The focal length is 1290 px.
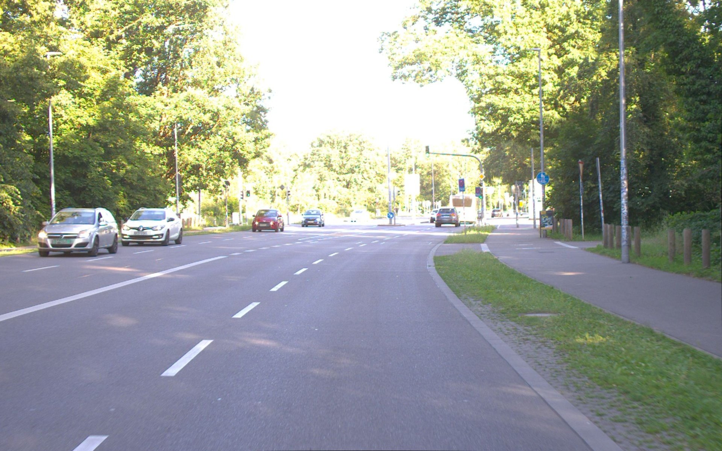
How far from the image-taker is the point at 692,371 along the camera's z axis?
1150 centimetres

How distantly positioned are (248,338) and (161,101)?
6595cm

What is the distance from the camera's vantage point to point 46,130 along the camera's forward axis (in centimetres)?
6851

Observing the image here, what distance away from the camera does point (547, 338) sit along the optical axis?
14751 mm

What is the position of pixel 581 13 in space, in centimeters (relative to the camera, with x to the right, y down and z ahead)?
(1240, -1145, 7159)

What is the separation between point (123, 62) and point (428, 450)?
2690 inches

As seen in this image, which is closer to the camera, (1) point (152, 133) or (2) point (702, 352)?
(2) point (702, 352)

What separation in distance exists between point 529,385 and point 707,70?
2493 cm

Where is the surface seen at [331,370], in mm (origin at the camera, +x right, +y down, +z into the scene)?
(-247, 1382, 11977)

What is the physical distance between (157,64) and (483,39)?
20347 millimetres

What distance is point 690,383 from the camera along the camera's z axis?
1074 centimetres

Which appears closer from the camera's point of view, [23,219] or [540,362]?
[540,362]

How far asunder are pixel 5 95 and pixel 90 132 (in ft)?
79.5

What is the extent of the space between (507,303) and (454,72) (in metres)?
51.4

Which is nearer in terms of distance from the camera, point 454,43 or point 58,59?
point 58,59

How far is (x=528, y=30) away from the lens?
71332 millimetres

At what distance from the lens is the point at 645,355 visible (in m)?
12.7

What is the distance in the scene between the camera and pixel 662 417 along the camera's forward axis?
9.32 metres

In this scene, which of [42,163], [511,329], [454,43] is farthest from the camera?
[454,43]

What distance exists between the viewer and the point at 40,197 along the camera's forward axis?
54.7 m

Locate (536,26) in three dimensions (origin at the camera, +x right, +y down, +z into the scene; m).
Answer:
(9.92, -10.75, 71.81)

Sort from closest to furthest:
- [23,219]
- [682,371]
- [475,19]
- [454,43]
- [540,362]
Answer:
[682,371] < [540,362] < [23,219] < [454,43] < [475,19]

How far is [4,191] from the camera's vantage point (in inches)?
2014
